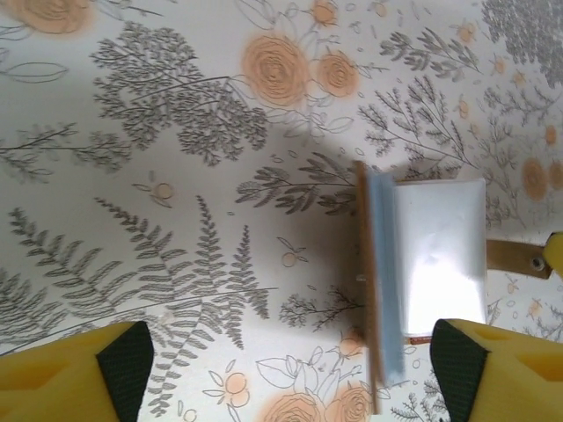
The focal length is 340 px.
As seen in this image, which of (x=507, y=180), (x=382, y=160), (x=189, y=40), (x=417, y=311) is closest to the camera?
(x=189, y=40)

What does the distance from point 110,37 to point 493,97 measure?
0.939 ft

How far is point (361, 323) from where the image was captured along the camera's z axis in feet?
0.67

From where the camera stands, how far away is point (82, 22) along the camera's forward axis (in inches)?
5.76

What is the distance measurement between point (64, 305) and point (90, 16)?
0.12m

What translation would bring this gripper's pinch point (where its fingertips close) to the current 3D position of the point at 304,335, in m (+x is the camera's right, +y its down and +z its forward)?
(0.009, 0.033, 0.093)

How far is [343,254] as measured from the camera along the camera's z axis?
203mm

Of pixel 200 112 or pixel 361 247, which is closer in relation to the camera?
pixel 200 112

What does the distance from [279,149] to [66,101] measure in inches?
3.94

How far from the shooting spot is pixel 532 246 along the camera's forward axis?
20.5 cm

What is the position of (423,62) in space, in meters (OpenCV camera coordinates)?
(0.101, -0.108, 0.246)

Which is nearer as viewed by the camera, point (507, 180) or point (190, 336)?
point (190, 336)

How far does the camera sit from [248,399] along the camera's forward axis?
0.17 m

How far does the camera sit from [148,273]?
0.501 feet

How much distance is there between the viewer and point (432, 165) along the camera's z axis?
24.3 cm

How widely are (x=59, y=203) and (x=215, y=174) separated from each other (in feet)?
0.22

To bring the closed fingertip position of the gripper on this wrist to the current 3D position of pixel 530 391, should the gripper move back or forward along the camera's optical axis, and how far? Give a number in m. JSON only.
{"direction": "back", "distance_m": 0.036}

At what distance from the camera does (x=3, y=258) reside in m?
0.13

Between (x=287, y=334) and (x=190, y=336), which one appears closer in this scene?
(x=190, y=336)

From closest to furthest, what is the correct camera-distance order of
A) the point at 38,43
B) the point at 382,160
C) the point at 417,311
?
the point at 38,43, the point at 417,311, the point at 382,160

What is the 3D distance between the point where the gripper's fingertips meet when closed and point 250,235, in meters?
0.09

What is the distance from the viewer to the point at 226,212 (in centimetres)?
17.1

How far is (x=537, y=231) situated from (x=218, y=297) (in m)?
0.29

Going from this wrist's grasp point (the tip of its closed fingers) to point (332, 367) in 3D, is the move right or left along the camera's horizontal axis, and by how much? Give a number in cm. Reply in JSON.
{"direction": "right", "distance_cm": 2.5}

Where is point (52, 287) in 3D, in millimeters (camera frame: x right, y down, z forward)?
(-93, 30, 136)

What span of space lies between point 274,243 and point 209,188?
4.4cm

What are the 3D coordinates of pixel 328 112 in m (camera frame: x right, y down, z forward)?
(0.026, -0.059, 0.204)
